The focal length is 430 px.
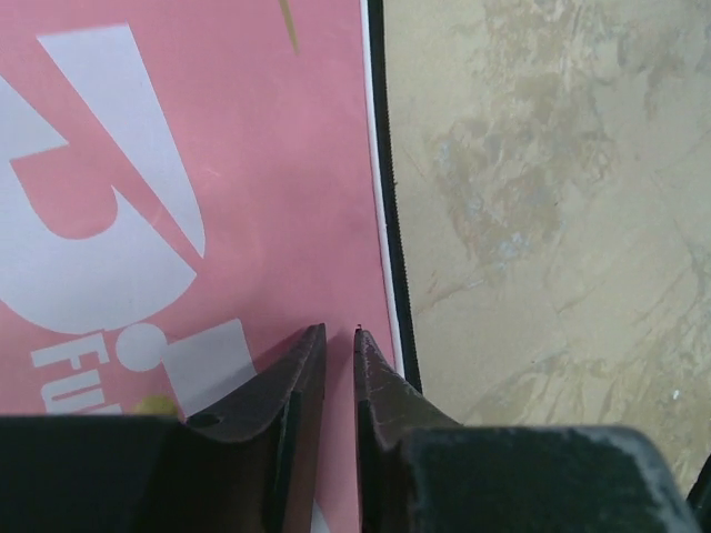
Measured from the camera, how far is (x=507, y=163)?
8.93 inches

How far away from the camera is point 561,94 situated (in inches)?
9.85

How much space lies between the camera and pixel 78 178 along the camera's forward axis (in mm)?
126

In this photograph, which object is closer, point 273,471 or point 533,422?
point 273,471

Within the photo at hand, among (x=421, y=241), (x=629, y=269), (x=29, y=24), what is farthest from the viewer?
(x=629, y=269)

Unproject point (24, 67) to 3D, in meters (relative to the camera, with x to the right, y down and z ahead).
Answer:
(-0.095, -0.057, 0.120)

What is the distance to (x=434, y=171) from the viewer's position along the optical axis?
0.205m

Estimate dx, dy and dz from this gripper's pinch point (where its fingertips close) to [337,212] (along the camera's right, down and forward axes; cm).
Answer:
(-0.1, -4.6, 1.6)

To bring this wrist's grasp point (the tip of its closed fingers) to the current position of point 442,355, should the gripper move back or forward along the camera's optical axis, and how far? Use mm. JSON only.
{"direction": "forward", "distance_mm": 54}

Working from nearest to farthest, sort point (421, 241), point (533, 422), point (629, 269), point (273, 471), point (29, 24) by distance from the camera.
point (273, 471) < point (29, 24) < point (421, 241) < point (533, 422) < point (629, 269)

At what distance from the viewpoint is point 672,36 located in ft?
1.014

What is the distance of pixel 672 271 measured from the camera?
29.5 centimetres

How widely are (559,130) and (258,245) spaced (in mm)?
193

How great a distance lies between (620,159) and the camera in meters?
0.273

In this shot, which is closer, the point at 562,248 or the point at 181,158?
the point at 181,158

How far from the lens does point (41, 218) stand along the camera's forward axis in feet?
0.402

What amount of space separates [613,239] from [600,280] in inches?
1.16

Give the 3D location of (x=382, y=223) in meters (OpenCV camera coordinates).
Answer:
(0.008, -0.019, 0.176)

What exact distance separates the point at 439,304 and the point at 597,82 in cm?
18.4

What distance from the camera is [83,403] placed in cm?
12.5

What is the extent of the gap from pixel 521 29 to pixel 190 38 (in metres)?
0.184

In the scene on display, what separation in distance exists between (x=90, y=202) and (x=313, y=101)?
0.083 metres

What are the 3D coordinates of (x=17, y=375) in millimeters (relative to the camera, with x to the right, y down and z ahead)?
(-96, 29, 118)

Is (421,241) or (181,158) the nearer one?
(181,158)

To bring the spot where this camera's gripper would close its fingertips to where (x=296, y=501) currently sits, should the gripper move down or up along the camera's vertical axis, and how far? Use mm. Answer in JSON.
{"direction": "down", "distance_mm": 21}

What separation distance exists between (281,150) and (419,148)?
75 mm

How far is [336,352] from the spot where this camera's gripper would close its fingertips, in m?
0.014
